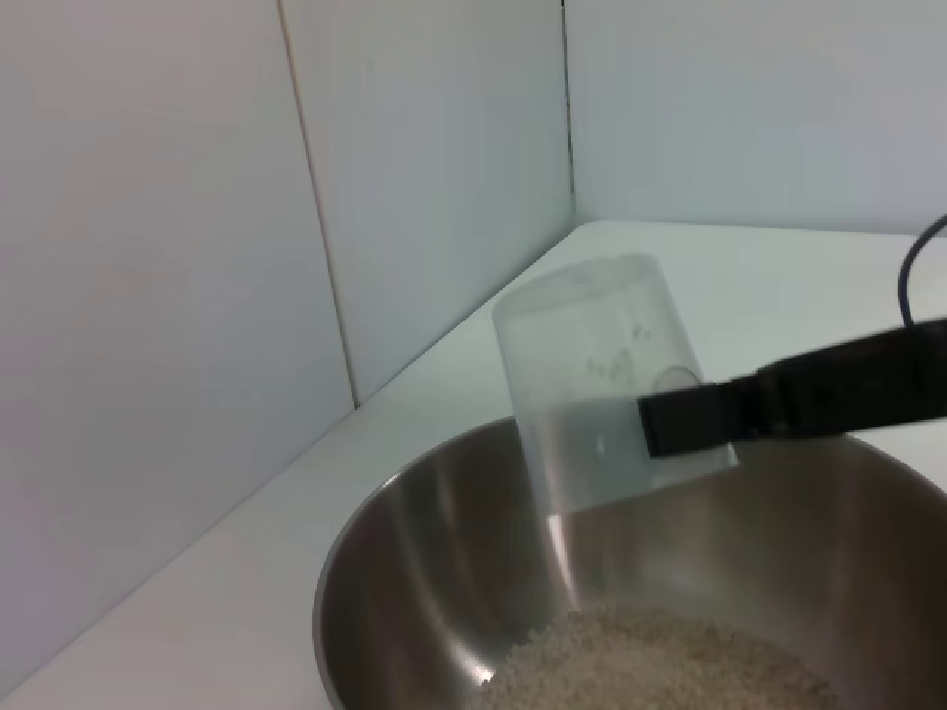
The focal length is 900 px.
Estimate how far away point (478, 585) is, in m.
0.387
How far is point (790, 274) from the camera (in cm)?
72.1
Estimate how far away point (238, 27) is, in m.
0.463
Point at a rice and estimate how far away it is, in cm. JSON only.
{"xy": [651, 666], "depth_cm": 37.0}
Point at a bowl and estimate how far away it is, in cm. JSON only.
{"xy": [431, 577], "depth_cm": 37.3}
